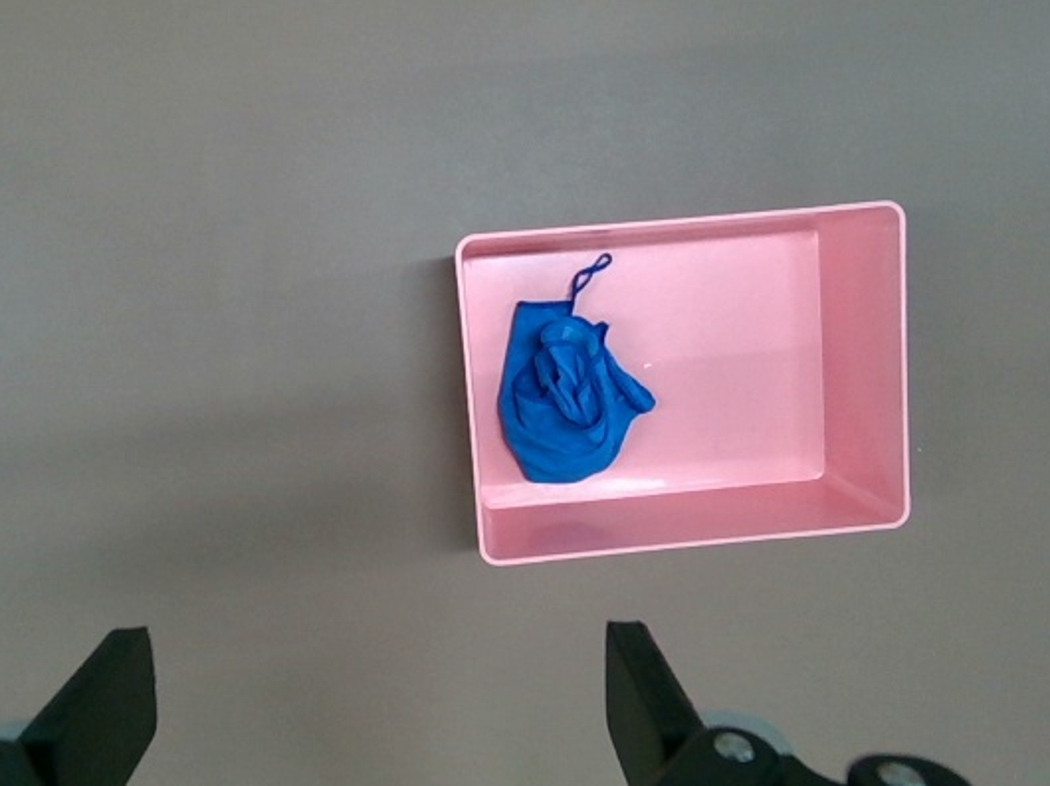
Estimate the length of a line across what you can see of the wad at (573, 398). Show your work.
True size ≈ 14.5 cm
Edge pixels: (544, 304), (597, 474)
Apparent size = √((597 - 544)² + (474 - 304)²) = 178 px
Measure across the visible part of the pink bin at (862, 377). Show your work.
True size ≈ 33.1 cm
Edge pixels: (469, 402), (905, 366)
Apparent size = √((905 - 469)² + (402 - 366)²) = 437 px
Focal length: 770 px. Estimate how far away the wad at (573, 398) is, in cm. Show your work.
Depth = focal length · true size / apparent size = 770 · 14.5 / 178 = 62.7 cm
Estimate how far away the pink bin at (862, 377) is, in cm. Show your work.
Depth = focal length · true size / apparent size = 770 · 33.1 / 437 = 58.3 cm
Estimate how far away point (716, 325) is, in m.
0.644
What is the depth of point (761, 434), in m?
0.656
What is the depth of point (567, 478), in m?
0.633
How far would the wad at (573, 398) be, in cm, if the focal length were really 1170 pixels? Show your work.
Depth = focal length · true size / apparent size = 1170 · 14.5 / 178 = 95.3 cm
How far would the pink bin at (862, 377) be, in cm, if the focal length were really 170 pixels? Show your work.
Depth = focal length · true size / apparent size = 170 · 33.1 / 437 = 12.9 cm
